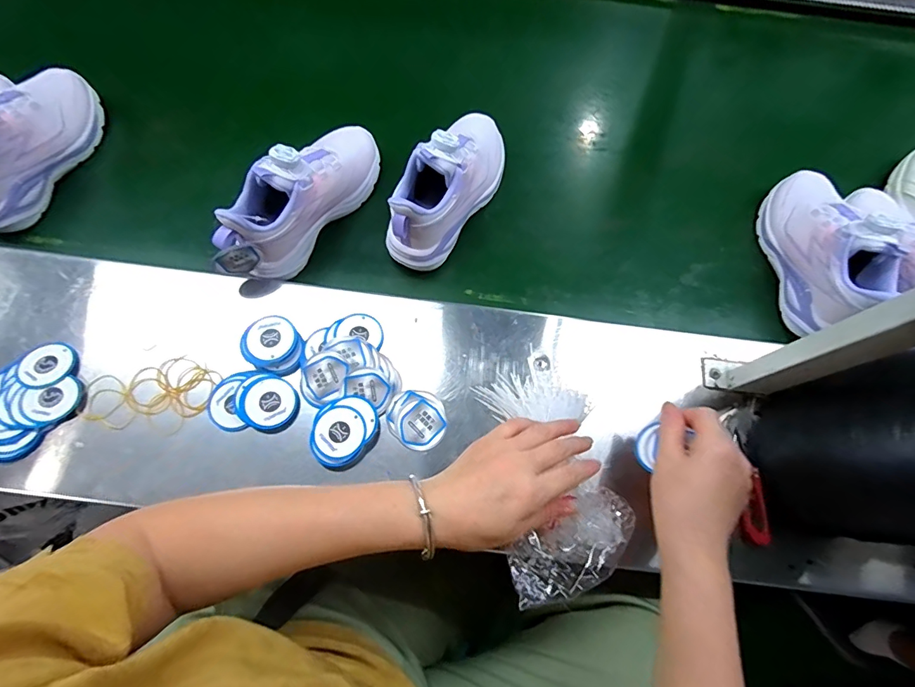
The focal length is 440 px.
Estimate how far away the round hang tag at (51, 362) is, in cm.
42.9
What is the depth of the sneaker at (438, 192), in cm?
51.0
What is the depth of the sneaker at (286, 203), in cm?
48.9
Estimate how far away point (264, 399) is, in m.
0.42
